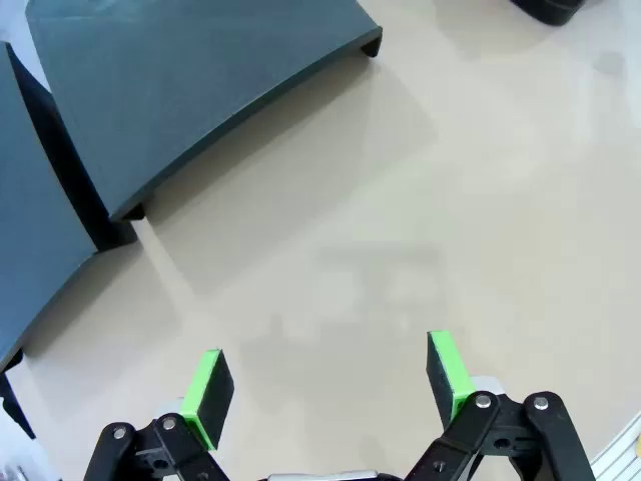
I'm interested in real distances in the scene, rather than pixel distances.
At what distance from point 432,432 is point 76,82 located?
0.359 m

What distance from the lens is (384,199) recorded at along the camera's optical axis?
0.248 meters

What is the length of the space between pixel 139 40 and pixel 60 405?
0.342 metres

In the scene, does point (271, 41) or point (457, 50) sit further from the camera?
point (457, 50)

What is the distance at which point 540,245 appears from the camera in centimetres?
22.7

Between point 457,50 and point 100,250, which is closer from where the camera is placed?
point 100,250

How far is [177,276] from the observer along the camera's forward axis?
26.7 centimetres

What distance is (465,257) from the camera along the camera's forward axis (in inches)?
9.28

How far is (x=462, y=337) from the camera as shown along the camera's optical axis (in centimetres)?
23.1

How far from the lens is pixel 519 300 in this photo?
0.227m

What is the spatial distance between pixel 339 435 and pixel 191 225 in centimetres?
19.0

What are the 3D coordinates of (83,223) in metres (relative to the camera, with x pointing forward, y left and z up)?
(0.212, 0.162, 0.015)

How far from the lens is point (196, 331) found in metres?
0.260

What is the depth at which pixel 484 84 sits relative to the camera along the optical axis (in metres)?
0.244

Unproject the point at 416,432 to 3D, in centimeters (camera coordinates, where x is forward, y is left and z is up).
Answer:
(22.9, -6.7, -13.1)

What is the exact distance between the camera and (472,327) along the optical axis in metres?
0.230

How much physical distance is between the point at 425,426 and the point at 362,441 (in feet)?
0.151

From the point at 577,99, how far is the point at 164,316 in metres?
0.379

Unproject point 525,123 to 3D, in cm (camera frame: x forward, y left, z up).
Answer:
(23.6, -15.5, 9.3)

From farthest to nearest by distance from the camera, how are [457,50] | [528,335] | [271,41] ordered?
[457,50]
[528,335]
[271,41]

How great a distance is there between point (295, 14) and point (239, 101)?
0.068m

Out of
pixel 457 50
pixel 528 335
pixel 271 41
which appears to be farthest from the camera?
pixel 457 50

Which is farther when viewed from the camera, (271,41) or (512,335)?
(512,335)
